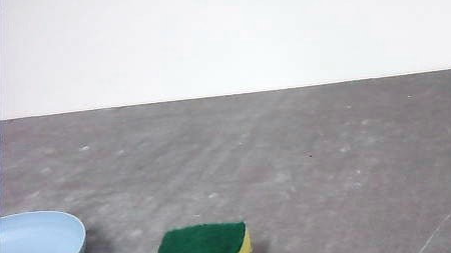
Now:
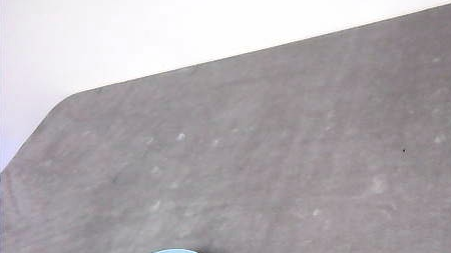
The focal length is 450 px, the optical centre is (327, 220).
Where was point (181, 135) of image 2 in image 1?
[86, 147]
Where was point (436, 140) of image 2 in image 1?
[341, 150]
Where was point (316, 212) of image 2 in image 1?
[212, 195]
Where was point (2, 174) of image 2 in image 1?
out of view
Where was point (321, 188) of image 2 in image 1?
[222, 179]
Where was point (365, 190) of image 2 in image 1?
[267, 180]
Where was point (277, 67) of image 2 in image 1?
[201, 109]
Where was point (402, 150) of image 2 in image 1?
[308, 156]
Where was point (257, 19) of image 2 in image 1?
[190, 69]
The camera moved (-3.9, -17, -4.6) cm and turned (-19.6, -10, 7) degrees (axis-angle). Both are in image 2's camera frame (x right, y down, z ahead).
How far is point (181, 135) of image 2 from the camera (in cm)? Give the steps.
Match in image 1: (86, 147)
Lens distortion: small
With the camera's turn undone = (86, 147) rotated by (19.6, 10, -7) degrees = (143, 14)
Shift in y = 14 − 135 = -121 px
Pixels from centre = 14 − 220 = -206 px
Depth = (focal length × move down − pixels from centre × move ahead) ÷ shift = (450 × (-17) − (-206) × (-4.6)) ÷ (-121) = (-7650 − 947.6) ÷ (-121) = -8597.6 ÷ (-121) = 71.1 cm
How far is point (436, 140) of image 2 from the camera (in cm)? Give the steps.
Match in image 1: (341, 150)
Lens distortion: small
With the camera's turn undone = (341, 150) rotated by (19.6, 10, -7) degrees = (408, -34)
Shift in y = -34 − 140 = -174 px
Pixels from centre = -34 − 220 = -254 px
Depth = (focal length × move down − pixels from centre × move ahead) ÷ shift = (450 × (-17) − (-254) × (-4.6)) ÷ (-174) = (-7650 − 1168.4) ÷ (-174) = -8818.4 ÷ (-174) = 50.7 cm
